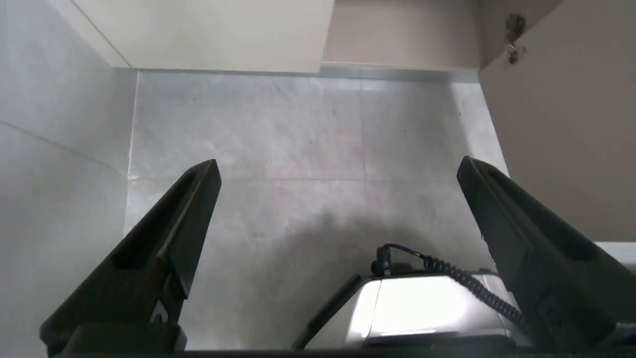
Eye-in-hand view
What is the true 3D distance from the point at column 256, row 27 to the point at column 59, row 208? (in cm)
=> ~44.5 cm
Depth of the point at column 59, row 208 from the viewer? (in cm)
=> ~52.5 cm
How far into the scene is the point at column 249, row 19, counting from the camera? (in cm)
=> ~54.6 cm
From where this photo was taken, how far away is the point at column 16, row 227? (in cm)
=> ~44.4 cm
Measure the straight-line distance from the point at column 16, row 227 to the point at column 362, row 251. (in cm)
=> ~62.4 cm
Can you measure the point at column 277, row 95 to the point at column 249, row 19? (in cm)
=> ~27.8 cm
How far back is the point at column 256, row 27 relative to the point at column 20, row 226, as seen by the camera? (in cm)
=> ~11.7 cm
